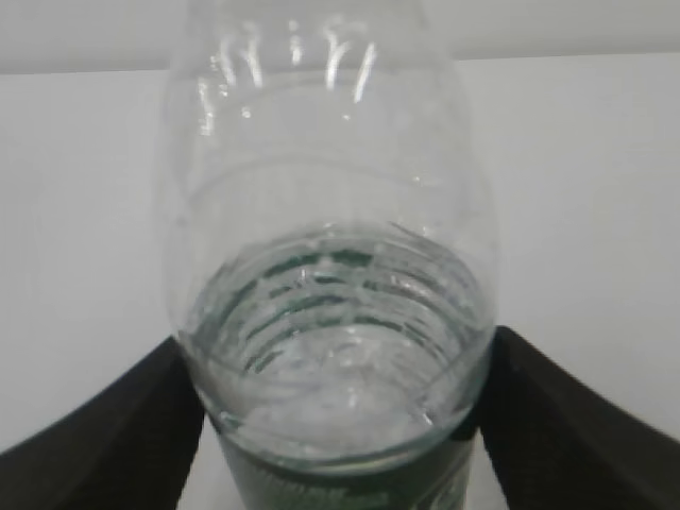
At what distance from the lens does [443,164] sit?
300 millimetres

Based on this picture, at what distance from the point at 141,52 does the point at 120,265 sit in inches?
10.71

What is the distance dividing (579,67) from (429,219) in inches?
8.18

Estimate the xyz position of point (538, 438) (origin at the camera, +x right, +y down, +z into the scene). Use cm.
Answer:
(3.3, 3.4, 8.8)

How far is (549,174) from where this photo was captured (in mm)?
284

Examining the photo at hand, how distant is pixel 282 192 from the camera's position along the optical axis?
29.1 cm

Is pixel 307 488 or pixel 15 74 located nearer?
pixel 307 488

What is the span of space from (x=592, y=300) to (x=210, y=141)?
0.794 feet

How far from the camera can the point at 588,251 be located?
0.236m

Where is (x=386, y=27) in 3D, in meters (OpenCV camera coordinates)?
(0.035, -0.169, 0.423)

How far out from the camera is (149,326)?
222 mm

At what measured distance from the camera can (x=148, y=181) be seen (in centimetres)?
31.0

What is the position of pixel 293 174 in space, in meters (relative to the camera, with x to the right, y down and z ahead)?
(-0.029, -0.036, 0.304)

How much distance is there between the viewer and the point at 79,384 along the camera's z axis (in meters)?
0.202

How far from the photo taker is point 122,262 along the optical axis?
0.255 metres

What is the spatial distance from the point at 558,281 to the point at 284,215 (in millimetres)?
137

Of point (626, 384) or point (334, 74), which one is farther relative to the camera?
point (334, 74)

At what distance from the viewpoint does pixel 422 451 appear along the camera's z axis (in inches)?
3.63

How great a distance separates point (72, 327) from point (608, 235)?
0.242 meters

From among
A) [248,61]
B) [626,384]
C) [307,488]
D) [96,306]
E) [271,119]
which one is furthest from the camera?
[248,61]

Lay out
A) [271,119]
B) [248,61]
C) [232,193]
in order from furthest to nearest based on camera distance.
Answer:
1. [248,61]
2. [271,119]
3. [232,193]

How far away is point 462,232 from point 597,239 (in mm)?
60

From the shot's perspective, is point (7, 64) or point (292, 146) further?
point (7, 64)
